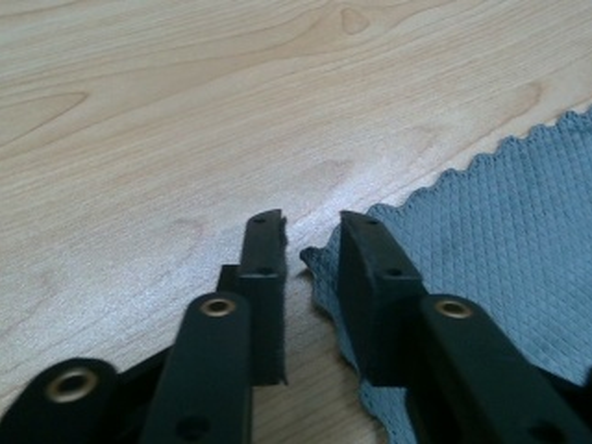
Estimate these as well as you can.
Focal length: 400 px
Please give distance of pixel (413, 130) from the cloth seen at (528, 232).
A) 11cm
B) 24cm
C) 5cm
C) 5cm
For the log: distance between pixel (346, 119) and pixel (343, 39)?
A) 2cm
B) 4cm
C) 1cm
B) 4cm
closer to camera: the cloth seen at (528, 232) or pixel (52, 49)?
A) pixel (52, 49)
B) the cloth seen at (528, 232)
B) the cloth seen at (528, 232)
How distant is pixel (52, 49) from pixel (160, 98)?
A) 3cm
B) 5cm
C) 7cm
D) 2cm
B) 5cm
Is pixel (343, 39) at a shallower depth than pixel (37, 165)?
A) No
B) Yes
A) No
Tell me how far into the scene pixel (413, 130) sits, measured from the camera.
A) 8cm
B) 14cm
B) 14cm
Next, the distance between pixel (565, 160) and pixel (37, 165).
A) 17cm
B) 4cm
C) 9cm
A) 17cm
How far off is pixel (160, 98) from whoever took this picture?
A) 63cm
B) 14cm
C) 29cm
B) 14cm
